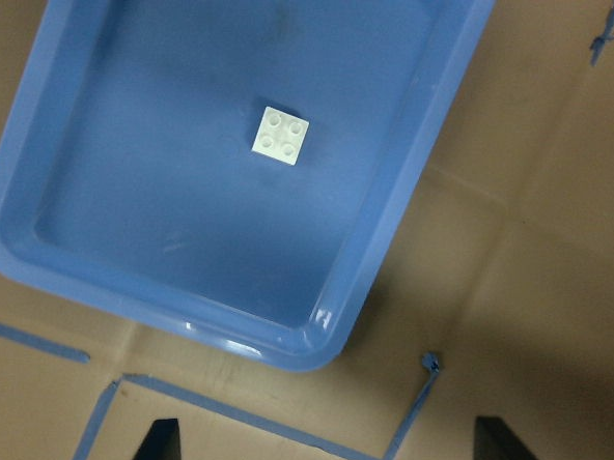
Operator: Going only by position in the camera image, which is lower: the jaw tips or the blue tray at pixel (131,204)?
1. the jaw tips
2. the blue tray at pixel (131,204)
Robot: 1. the jaw tips
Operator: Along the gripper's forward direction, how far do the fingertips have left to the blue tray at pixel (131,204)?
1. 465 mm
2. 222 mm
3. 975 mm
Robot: 2. 222 mm
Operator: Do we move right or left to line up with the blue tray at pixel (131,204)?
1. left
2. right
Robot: 1. left
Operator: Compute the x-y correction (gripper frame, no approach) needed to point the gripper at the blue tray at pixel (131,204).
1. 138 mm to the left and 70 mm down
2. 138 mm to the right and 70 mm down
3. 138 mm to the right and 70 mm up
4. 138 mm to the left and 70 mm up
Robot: 4. 138 mm to the left and 70 mm up
